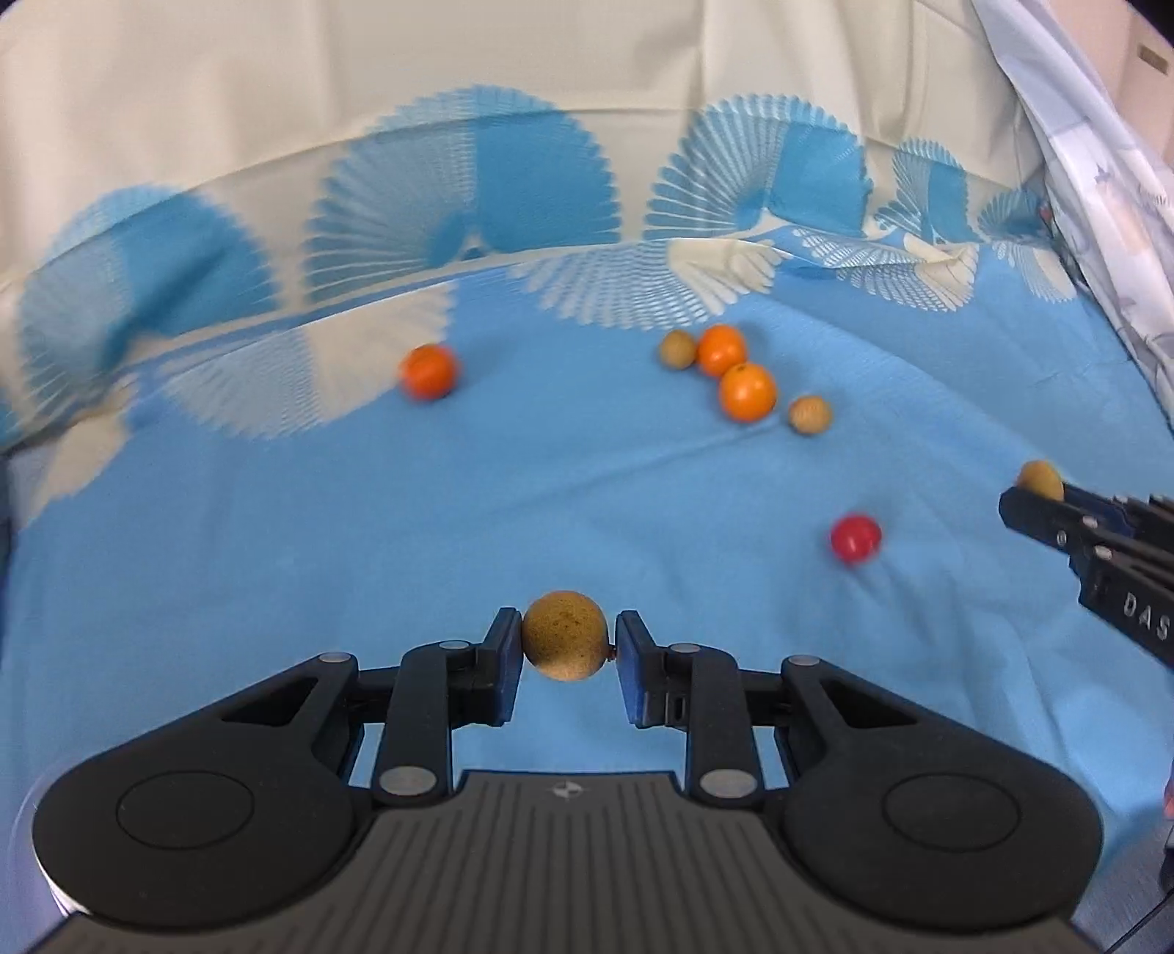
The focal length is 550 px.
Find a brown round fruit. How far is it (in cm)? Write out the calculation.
Position in the image: (566, 635)
Opposite edges: (554, 592), (576, 681)
Apparent size = √((576 - 554)² + (681 - 592)²) = 92 px
Actual size ≈ 2.3 cm
Depth = focal length × actual size / apparent size = 550 × 2.3 / 92 = 13.8 cm
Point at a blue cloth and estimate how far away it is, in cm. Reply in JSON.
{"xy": [294, 551], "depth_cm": 28.9}
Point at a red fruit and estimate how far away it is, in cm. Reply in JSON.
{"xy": [855, 538], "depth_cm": 27.8}
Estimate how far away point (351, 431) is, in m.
0.342
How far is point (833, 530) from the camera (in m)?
0.294
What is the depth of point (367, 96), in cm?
30.6
